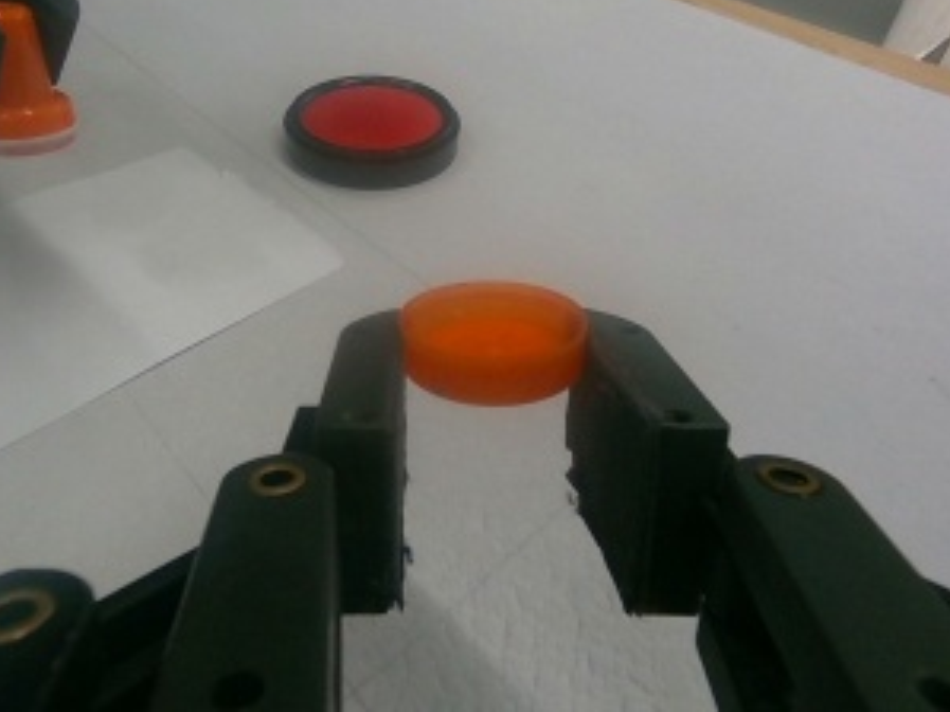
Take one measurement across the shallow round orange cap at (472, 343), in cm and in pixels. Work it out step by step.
Physical size ≈ 2.5 cm
Endpoints: (405, 343), (583, 343)
Size in pixels = 583 − 405 = 178 px
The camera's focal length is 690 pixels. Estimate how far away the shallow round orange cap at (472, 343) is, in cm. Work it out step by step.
Depth = focal length × physical size ÷ size in pixels = 690 × 2.5 ÷ 178 = 9.7 cm
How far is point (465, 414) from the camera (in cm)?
18.2
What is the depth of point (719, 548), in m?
0.071
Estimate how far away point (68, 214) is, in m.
0.237
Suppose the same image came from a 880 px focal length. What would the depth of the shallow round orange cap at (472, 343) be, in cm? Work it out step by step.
Depth = focal length × physical size ÷ size in pixels = 880 × 2.5 ÷ 178 = 12.4 cm
